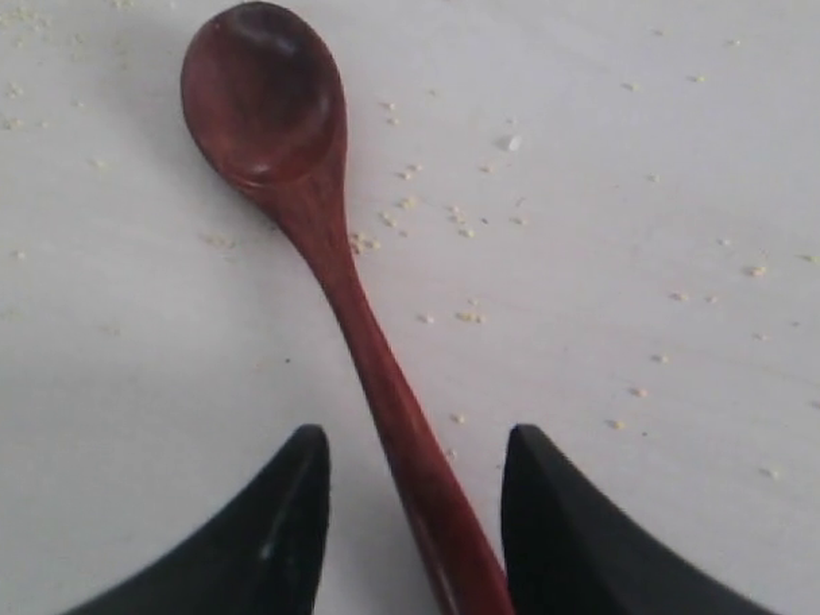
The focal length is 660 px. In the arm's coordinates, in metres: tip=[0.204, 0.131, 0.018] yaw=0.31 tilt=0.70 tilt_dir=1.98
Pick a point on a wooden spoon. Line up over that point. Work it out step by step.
Wooden spoon: pixel (265, 107)
Going straight down, the gripper lands at: (426, 481)
Offset right in the image ≈ -0.043 m
Offset up in the image ≈ 0.092 m
Image right, in the arm's axes = (cos(yaw), sin(yaw)) = (cos(0.31), sin(0.31)) = (0.952, 0.305)
Image up, in the arm's axes = (-sin(yaw), cos(yaw)) = (-0.305, 0.952)
Move = offset right × image right + offset up × image up = -0.043 × (0.952, 0.305) + 0.092 × (-0.305, 0.952) = (-0.069, 0.074) m
Goal = tip + move = (0.204, 0.131) + (-0.069, 0.074) = (0.135, 0.205) m
Length of the move = √((-0.069)² + 0.074²) = 0.101 m
Lined up before moving (within 0.02 m)? 0.101 ≥ 0.02, so no
